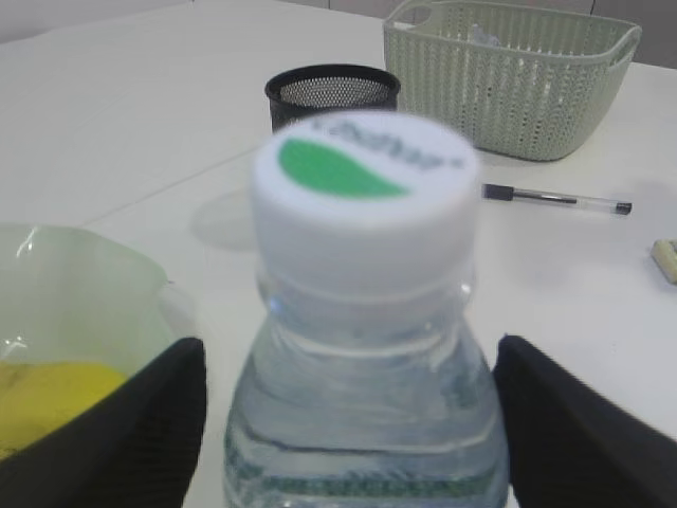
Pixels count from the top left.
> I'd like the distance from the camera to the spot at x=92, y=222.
Roughly 38.8 cm from the viewpoint.
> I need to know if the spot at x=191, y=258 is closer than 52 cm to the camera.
Yes.
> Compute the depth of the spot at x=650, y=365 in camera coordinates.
26.9 cm, roughly.
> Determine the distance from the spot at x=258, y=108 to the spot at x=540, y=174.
About 30.2 cm, straight-line.
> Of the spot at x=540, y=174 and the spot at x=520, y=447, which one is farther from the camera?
The spot at x=540, y=174 is further.
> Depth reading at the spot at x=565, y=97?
The camera is 40.9 cm from the spot at x=565, y=97.
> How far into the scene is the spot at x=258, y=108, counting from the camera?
Maybe 57.1 cm.
